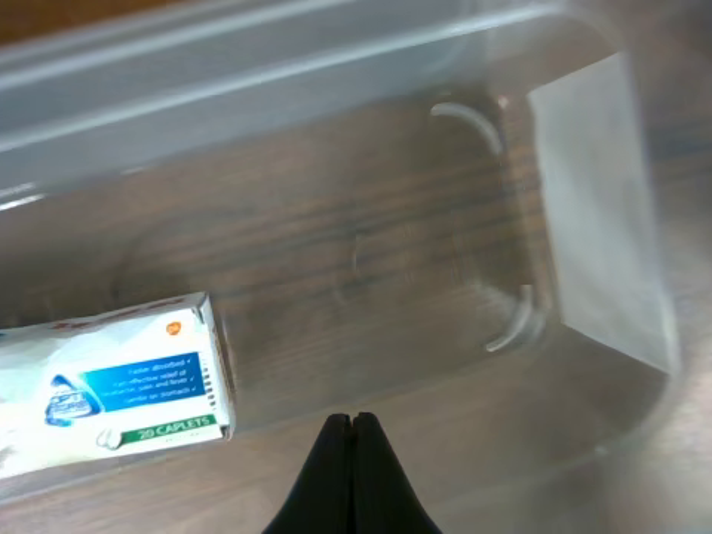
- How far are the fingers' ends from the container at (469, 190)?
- It's 0.125 meters.
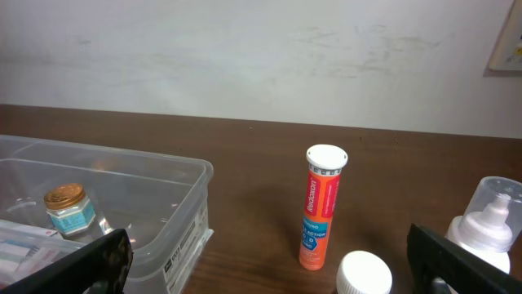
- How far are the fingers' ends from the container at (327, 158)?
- It's 0.140 meters.
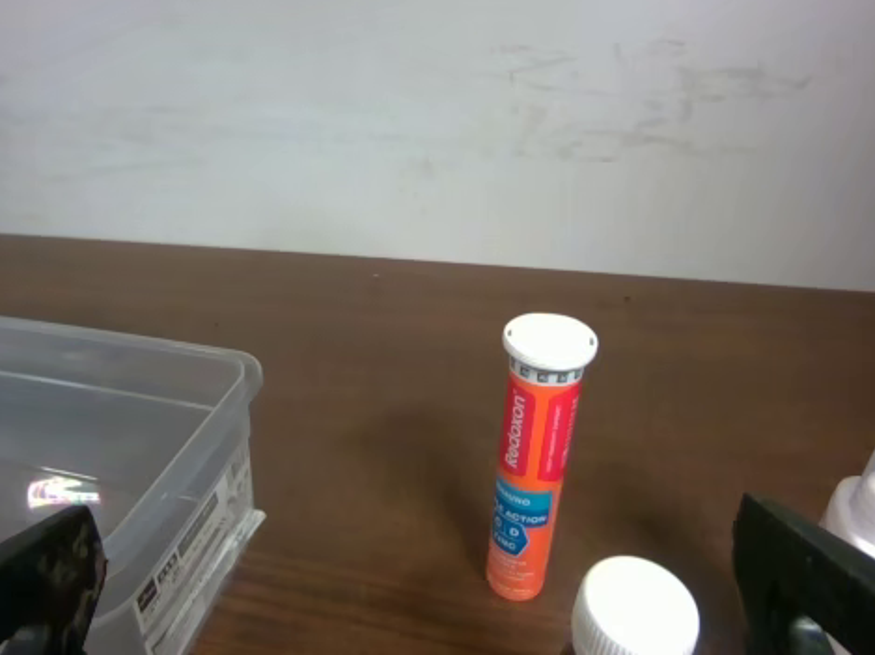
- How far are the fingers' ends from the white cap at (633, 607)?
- It's 0.091 meters.
